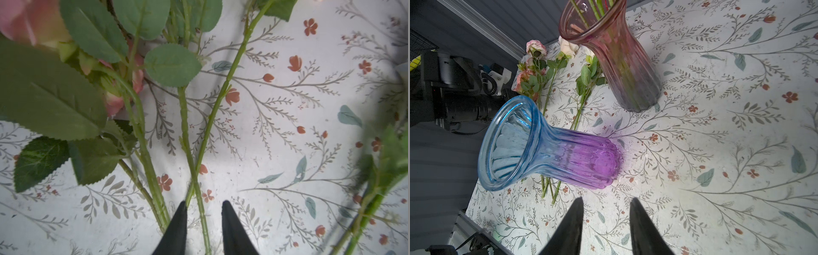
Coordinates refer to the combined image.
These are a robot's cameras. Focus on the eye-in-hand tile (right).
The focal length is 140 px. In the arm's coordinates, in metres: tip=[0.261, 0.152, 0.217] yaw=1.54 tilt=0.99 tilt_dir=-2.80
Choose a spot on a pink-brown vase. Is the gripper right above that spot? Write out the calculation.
Pink-brown vase: pixel (621, 66)
Going straight down, the gripper lands at: (659, 197)
Offset right in the picture ≈ -0.005 m
Offset up in the picture ≈ 0.174 m
Picture right, in the arm's axes = (cos(yaw), sin(yaw)) = (cos(1.54), sin(1.54)) = (0.031, 1.000)
Picture up, in the arm's axes = (-sin(yaw), cos(yaw)) = (-1.000, 0.031)
Move = offset right × picture right + offset up × picture up = -0.005 × (0.031, 1.000) + 0.174 × (-1.000, 0.031) = (-0.174, 0.000) m
Target = tip + move = (0.261, 0.152) + (-0.174, 0.000) = (0.087, 0.152) m
Distance to move = √((-0.174)² + 0.000²) = 0.174 m
Lined up (within 0.02 m)? 0.174 ≥ 0.02, so no
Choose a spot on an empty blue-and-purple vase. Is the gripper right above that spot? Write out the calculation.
Empty blue-and-purple vase: pixel (553, 150)
Going straight down, the gripper lands at: (659, 197)
Offset right in the picture ≈ -0.098 m
Offset up in the picture ≈ 0.056 m
Picture right, in the arm's axes = (cos(yaw), sin(yaw)) = (cos(1.54), sin(1.54)) = (0.031, 1.000)
Picture up, in the arm's axes = (-sin(yaw), cos(yaw)) = (-1.000, 0.031)
Move = offset right × picture right + offset up × picture up = -0.098 × (0.031, 1.000) + 0.056 × (-1.000, 0.031) = (-0.059, -0.096) m
Target = tip + move = (0.261, 0.152) + (-0.059, -0.096) = (0.202, 0.056) m
Distance to move = √((-0.059)² + (-0.096)²) = 0.113 m
Lined up (within 0.02 m)? 0.113 ≥ 0.02, so no
